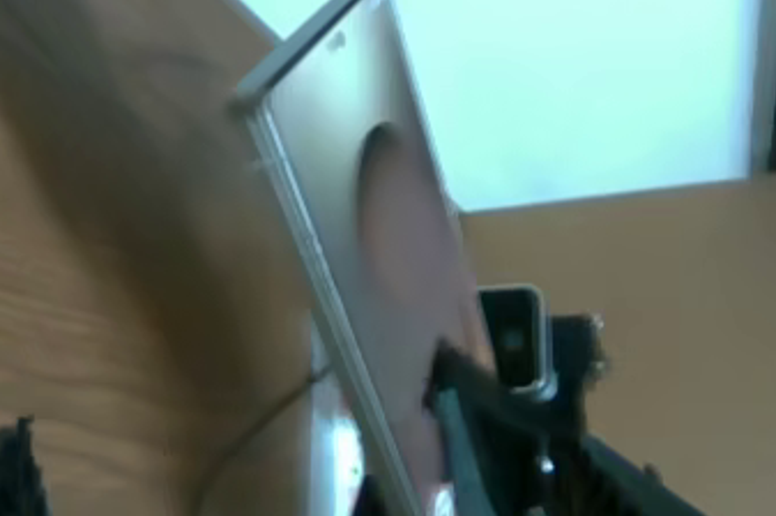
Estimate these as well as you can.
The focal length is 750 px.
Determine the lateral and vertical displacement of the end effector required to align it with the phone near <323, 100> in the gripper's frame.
Right 2 millimetres, then up 24 millimetres
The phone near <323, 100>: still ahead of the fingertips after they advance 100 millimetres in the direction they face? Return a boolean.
False
